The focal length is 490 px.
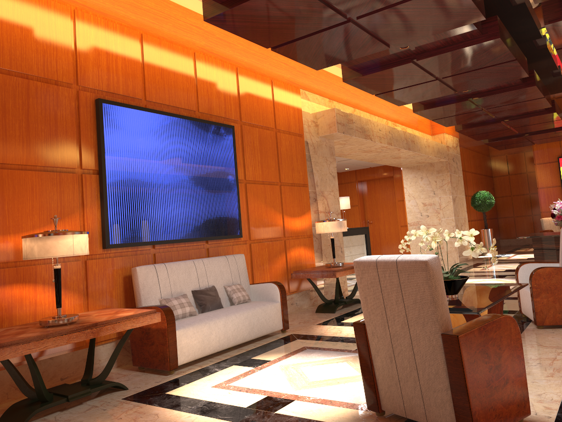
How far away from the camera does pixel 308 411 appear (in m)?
3.08

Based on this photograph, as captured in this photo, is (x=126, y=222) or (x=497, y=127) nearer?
(x=126, y=222)

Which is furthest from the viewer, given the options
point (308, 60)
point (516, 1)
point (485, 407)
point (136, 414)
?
point (516, 1)

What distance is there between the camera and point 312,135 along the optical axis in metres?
8.13

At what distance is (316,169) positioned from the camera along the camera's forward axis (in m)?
8.12

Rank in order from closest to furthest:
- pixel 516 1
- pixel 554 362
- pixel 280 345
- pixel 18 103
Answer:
1. pixel 554 362
2. pixel 18 103
3. pixel 280 345
4. pixel 516 1

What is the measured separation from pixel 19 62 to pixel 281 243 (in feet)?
13.3

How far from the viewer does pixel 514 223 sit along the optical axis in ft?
60.4

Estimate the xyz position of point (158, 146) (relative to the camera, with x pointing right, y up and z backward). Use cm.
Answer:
(-132, 48, -525)

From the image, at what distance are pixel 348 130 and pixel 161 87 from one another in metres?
3.92

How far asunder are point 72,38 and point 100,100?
2.06 ft

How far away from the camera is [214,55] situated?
20.7ft

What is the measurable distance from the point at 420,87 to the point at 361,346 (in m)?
5.77

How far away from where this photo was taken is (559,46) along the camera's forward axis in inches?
252

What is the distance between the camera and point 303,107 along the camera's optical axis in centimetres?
799

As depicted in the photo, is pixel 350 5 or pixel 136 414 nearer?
pixel 136 414

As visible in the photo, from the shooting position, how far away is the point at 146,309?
13.2 feet

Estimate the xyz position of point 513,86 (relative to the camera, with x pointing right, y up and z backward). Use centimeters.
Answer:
(406, 183, -846)

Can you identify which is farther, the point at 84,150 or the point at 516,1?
the point at 516,1

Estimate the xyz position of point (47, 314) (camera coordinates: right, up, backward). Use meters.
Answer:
(-1.97, -1.03, -4.11)

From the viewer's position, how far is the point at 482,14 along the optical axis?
5200 mm

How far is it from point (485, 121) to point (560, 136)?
4214 mm

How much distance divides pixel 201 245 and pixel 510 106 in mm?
7190
